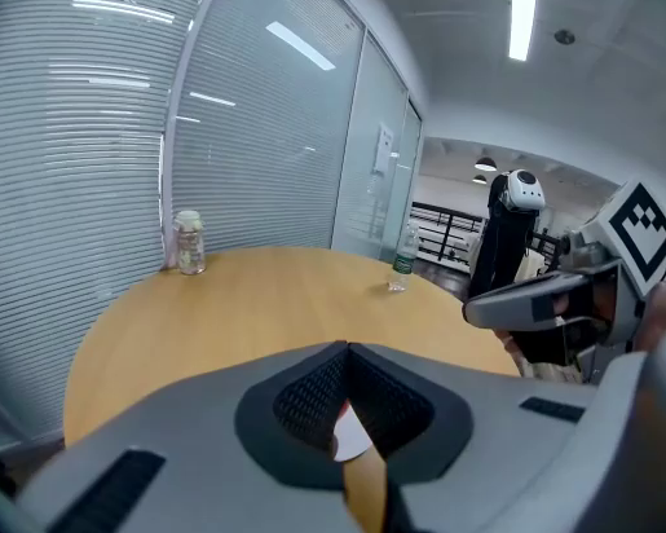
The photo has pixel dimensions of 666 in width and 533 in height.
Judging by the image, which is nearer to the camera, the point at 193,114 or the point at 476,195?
the point at 193,114

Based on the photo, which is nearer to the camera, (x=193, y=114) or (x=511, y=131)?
(x=193, y=114)

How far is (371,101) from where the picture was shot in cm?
127.1

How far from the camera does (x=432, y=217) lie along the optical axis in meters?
3.337

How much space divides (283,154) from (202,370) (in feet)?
3.143

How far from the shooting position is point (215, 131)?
23.39 inches

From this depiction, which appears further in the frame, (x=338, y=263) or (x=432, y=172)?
(x=432, y=172)

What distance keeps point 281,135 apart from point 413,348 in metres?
1.023

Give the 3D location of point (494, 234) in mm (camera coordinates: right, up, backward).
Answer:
(1573, 288, -1529)

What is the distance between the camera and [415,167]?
2.736 meters

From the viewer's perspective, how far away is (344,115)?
1102 millimetres

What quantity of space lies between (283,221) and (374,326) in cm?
82.2

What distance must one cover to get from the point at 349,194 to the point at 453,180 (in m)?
3.626

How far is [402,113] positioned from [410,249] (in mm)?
2224

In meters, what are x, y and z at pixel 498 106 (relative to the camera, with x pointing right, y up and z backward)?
(2.559, 2.469, -1.839)

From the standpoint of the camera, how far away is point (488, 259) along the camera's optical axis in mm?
1613

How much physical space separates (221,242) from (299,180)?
1.759ft

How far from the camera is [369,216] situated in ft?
6.227

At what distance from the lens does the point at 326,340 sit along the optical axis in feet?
1.211

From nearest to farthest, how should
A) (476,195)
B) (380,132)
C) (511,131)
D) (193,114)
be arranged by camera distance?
(193,114)
(380,132)
(511,131)
(476,195)

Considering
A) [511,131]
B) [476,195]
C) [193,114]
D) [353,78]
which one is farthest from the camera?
[476,195]

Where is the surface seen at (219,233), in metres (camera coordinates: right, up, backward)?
(-0.494, 0.136, -0.778)

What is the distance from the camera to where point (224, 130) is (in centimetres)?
61.8
